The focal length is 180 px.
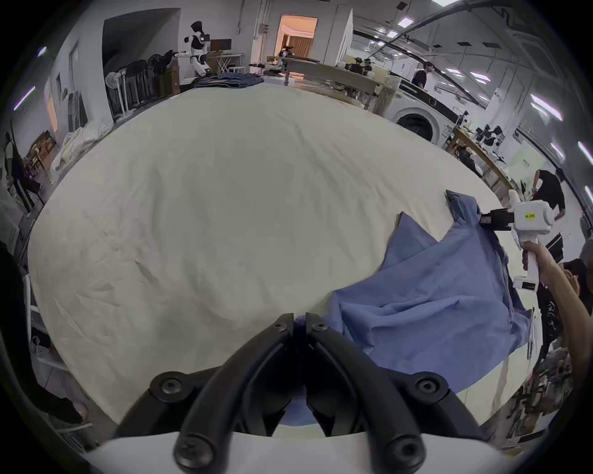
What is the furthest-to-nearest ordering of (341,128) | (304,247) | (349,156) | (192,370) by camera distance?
(341,128) > (349,156) > (304,247) > (192,370)

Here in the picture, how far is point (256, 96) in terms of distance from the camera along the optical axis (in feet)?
1.54

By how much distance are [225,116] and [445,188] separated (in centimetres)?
60.7

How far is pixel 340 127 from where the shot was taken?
0.40 metres

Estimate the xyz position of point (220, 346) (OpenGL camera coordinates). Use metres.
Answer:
(-0.060, -0.086, -0.113)

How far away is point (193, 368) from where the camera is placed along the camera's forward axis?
0.10m

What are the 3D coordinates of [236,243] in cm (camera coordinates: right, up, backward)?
(-5.8, -0.6, -16.4)

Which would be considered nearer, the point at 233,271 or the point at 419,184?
the point at 233,271

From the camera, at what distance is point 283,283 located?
15.2 centimetres

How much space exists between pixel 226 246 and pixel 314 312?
102 millimetres

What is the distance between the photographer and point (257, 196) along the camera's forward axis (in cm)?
20.2

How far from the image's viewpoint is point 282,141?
290 millimetres

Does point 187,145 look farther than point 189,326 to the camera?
Yes

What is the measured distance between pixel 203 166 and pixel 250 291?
7.61 inches

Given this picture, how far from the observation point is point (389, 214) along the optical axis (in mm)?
234

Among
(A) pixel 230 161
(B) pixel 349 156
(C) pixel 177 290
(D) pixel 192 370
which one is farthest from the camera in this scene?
(B) pixel 349 156

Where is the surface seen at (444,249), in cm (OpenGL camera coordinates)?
(22.7, -1.8, -20.7)

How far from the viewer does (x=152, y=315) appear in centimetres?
10.8

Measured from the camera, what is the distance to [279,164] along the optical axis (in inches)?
9.70

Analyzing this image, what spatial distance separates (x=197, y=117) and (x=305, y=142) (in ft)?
0.92

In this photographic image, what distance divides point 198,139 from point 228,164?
0.12 meters

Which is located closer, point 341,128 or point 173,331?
point 173,331

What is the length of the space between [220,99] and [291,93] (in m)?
0.30
